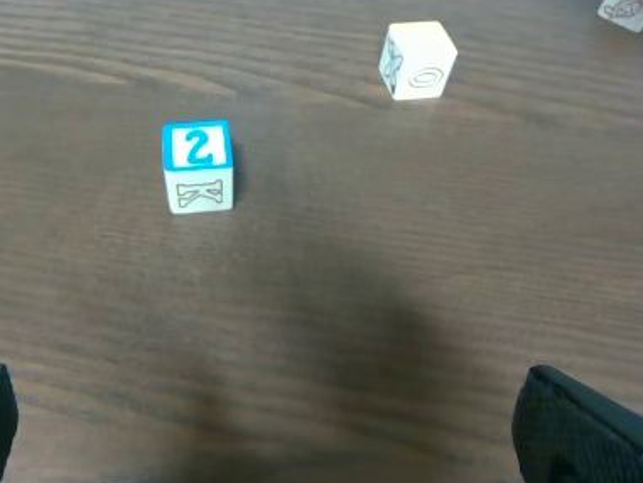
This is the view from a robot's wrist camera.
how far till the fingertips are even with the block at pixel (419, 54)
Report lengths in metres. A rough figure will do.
0.22 metres
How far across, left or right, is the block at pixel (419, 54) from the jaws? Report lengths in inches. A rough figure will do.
right by 3 inches
